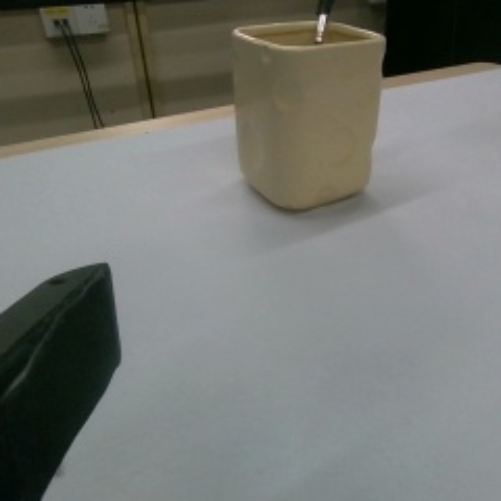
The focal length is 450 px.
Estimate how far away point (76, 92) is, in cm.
133.6
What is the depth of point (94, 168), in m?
0.380
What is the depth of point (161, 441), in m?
0.178
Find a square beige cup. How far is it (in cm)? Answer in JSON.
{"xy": [305, 82], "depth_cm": 26.0}
